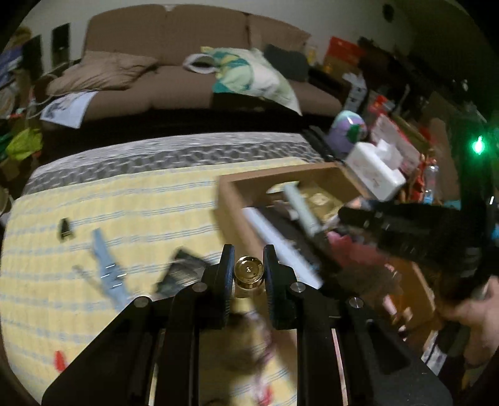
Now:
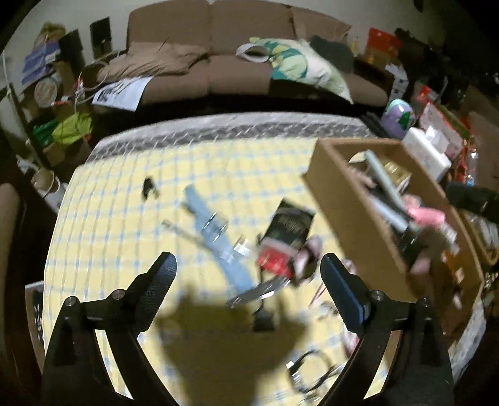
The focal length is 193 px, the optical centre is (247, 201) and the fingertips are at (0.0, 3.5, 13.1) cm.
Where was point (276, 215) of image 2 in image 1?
[173, 264]
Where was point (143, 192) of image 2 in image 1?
[60, 232]
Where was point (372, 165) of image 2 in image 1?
[290, 199]
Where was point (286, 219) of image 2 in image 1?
[178, 270]
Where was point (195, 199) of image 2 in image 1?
[100, 244]
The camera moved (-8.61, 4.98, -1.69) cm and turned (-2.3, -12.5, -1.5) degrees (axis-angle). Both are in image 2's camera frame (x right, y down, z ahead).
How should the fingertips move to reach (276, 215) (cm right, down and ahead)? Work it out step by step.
Match in image 1: (173, 264)
Lens distortion: too large to triangulate
Estimated depth: about 24.8 cm
Right of the camera = (x - centre x) * depth / focal length = (276 - 247) * 24.8 / 193 = 3.7 cm
Down from the camera = (y - centre y) * depth / focal length = (215 - 201) * 24.8 / 193 = 1.8 cm
Offset = (right, down, depth) - fingertips = (3.7, 1.8, 24.8) - (0.0, 3.5, 13.1) = (3.7, -1.7, 11.7) cm
Would closing now pinch that exact spot? no
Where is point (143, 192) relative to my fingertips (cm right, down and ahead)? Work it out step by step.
Match in image 1: (60, 232)
Lens distortion: too large to triangulate
Estimated depth: about 27.1 cm
Right of the camera: about -16.3 cm
Down from the camera: about -1.4 cm
Offset = (right, down, depth) - fingertips = (-16.3, -1.4, 27.1) - (0.0, 3.5, 13.1) = (-16.3, -4.9, 14.0) cm
Would closing now pinch that exact spot? no
